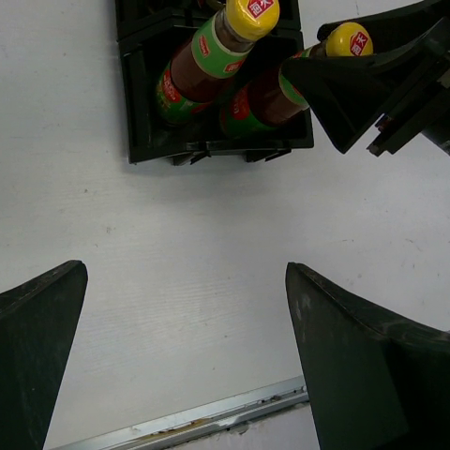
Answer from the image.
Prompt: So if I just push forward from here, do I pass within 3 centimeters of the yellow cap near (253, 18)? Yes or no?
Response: No

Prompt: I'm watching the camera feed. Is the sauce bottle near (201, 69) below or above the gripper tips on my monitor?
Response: Above

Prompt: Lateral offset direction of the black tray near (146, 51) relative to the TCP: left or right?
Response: Left

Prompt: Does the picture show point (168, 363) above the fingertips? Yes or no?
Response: No

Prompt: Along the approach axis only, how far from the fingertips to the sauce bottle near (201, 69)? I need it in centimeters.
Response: 18.8 centimeters

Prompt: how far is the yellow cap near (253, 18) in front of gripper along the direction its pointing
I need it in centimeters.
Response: 15.8 centimeters

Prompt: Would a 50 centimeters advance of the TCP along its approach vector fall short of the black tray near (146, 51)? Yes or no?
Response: No

